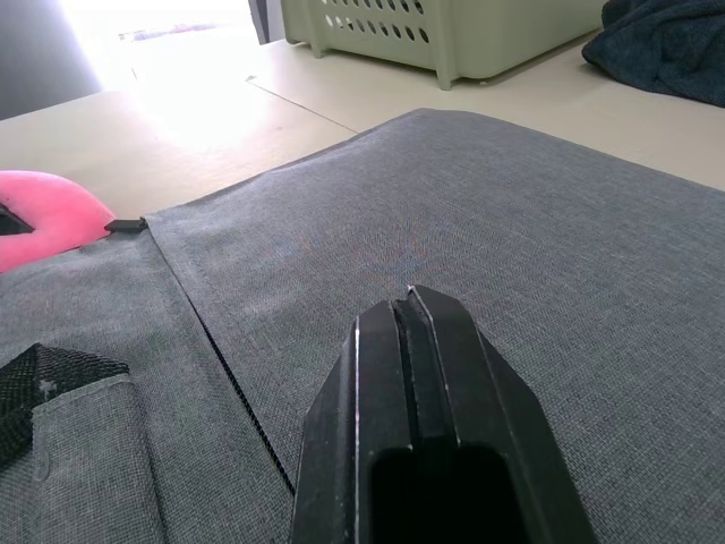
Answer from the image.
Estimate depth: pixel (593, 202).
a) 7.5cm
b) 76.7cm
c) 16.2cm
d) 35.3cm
c) 16.2cm
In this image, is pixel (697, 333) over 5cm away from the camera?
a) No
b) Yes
b) Yes
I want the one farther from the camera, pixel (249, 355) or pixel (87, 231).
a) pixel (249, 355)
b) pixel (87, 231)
b) pixel (87, 231)
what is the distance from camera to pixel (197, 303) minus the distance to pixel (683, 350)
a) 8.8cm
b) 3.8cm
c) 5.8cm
b) 3.8cm
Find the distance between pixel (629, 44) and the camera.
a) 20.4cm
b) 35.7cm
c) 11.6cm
b) 35.7cm
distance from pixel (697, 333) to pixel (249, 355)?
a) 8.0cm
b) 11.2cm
b) 11.2cm
